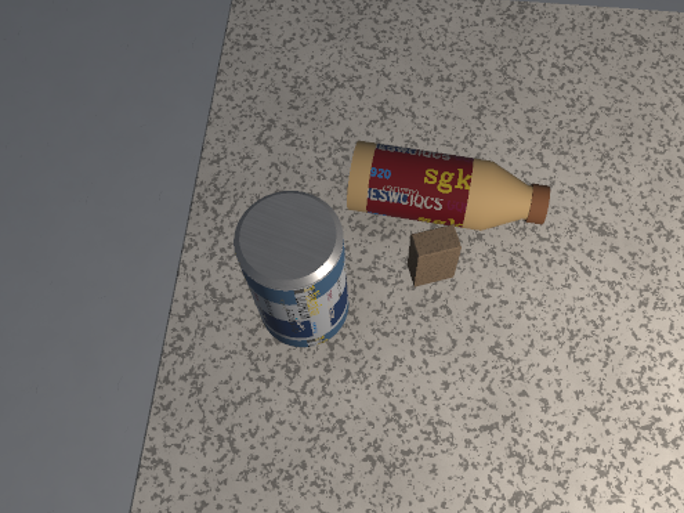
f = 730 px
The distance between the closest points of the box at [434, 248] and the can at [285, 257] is 0.051 metres.
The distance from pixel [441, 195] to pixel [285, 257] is 0.152 metres.
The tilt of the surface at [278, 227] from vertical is 90 degrees.
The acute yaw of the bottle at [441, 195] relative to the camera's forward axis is 74 degrees.
